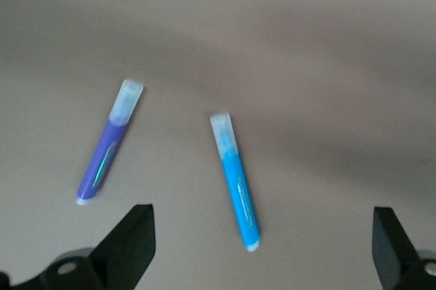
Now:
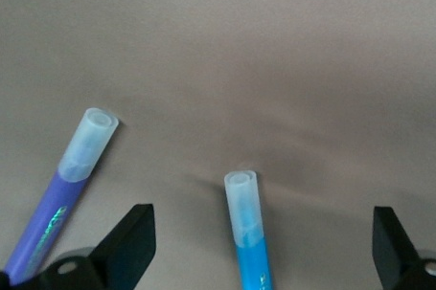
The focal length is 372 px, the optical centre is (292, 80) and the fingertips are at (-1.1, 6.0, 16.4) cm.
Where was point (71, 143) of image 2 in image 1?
[115, 102]
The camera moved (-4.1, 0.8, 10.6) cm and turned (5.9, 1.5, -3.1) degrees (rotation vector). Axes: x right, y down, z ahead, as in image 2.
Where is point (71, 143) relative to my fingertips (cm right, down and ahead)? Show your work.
In image 1: (115, 102)
Lens distortion: small
Corrected for the turn = (115, 102) rotated by (-5.9, -1.5, 3.1) degrees = (99, 131)
Shift in x = 99 - 71 = 28 px
Pixels from centre = 99 - 292 = -193 px
Depth = (focal length * move right - pixels from centre * move ahead) / shift = (372 * (-4.1) - (-193) * 10.6) / 28 = (-1525.2 - (-2045.8)) / 28 = 520.6 / 28 = 18.6 cm
Right of the camera ≈ -11.2 cm
Down from the camera ≈ 3.1 cm
From the fingertips = (right, down, depth) - fingertips = (-11.2, 3.1, 18.6) - (-1.1, 6.0, 16.4) = (-10.1, -2.9, 2.2) cm
Between the fingers? no
